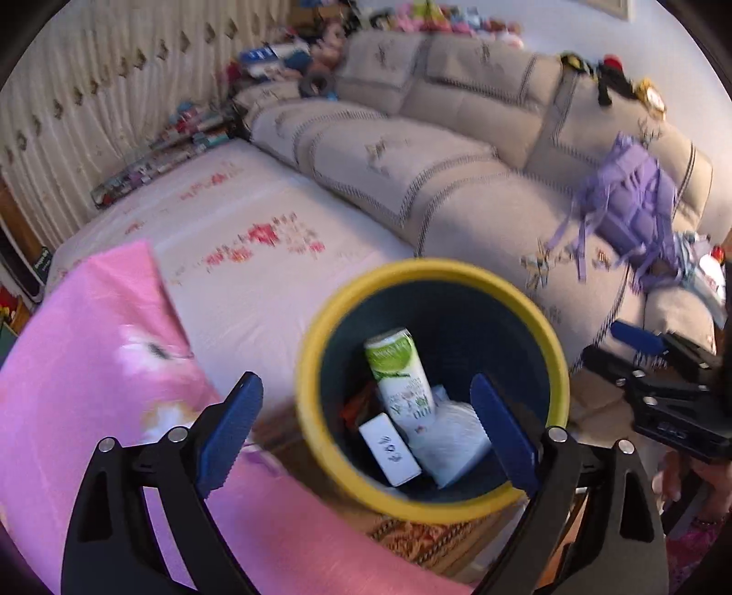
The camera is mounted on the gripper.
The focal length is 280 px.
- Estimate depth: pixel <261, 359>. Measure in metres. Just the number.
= 0.72
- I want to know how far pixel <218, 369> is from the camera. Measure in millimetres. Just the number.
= 695
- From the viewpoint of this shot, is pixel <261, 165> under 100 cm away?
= Nope
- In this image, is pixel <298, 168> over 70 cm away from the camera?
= Yep
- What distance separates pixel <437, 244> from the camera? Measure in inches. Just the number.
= 32
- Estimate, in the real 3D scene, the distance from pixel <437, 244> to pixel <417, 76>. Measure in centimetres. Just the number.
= 108
